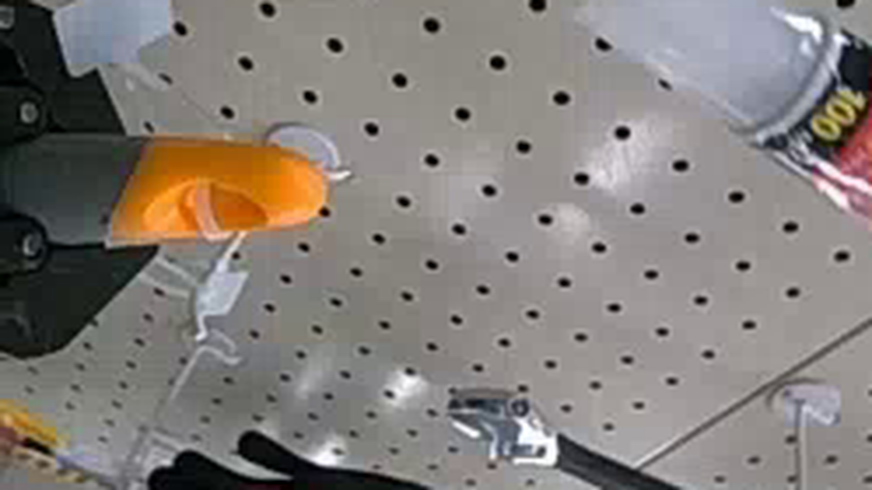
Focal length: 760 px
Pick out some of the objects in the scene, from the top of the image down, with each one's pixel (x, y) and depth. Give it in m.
1. metal pegboard hook: [320, 148], 0.333 m
2. metal pegboard hook: [218, 292], 0.273 m

